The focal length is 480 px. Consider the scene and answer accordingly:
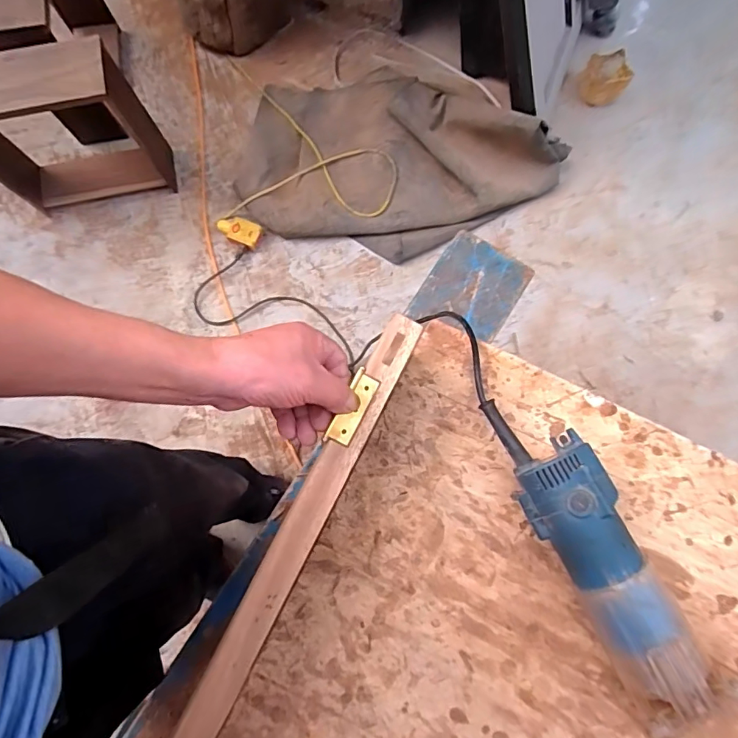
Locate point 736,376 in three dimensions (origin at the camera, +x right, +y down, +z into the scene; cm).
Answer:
(94.6, 1.8, 122.5)

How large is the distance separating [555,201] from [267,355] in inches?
49.08

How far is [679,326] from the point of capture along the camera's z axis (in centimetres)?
125.1

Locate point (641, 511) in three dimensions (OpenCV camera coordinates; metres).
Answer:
(0.270, 0.141, 0.471)

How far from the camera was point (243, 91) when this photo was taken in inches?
54.79

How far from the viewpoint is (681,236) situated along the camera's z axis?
1.315 meters

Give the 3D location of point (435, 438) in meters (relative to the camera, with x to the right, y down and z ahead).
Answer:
(0.069, 0.072, 0.495)

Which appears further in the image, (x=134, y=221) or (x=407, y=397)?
(x=134, y=221)

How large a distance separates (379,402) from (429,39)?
149.8 cm

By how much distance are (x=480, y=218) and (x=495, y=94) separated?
41.2 centimetres

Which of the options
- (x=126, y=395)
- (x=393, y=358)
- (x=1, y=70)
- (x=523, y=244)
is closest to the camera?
(x=126, y=395)

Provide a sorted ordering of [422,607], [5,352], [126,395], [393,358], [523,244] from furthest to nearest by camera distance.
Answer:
[523,244] → [422,607] → [393,358] → [126,395] → [5,352]

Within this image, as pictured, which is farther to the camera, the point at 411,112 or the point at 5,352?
the point at 411,112

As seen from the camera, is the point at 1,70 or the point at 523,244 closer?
the point at 1,70

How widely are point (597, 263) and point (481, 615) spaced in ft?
3.695

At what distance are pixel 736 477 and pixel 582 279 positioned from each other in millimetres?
910

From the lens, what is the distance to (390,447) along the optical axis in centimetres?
49.3

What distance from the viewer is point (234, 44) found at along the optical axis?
1.398 m

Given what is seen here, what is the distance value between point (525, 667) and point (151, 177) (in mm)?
1379

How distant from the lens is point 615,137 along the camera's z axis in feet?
4.540

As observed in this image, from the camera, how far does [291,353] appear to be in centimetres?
35.2

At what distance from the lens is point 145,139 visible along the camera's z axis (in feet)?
3.951

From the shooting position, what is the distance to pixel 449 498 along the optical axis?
18.95 inches
